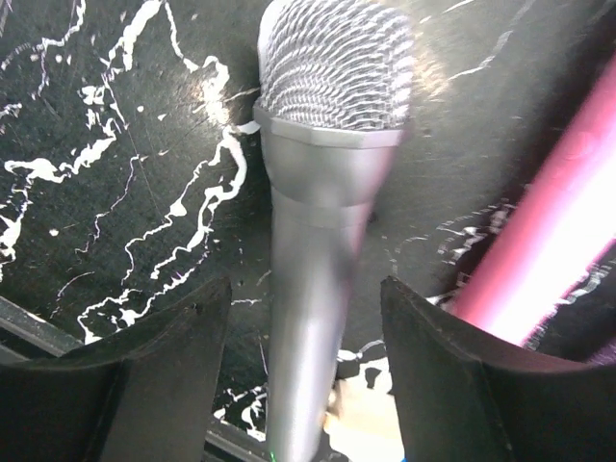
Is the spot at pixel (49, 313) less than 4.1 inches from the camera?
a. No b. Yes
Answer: a.
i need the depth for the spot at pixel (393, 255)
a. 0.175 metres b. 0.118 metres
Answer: a.
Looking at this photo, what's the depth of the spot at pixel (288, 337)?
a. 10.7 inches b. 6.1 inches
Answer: b.
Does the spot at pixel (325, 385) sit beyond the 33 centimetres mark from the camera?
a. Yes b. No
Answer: b.
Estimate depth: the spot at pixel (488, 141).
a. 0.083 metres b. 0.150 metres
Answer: b.
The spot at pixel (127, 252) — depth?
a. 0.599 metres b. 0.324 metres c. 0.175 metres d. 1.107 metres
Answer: c.
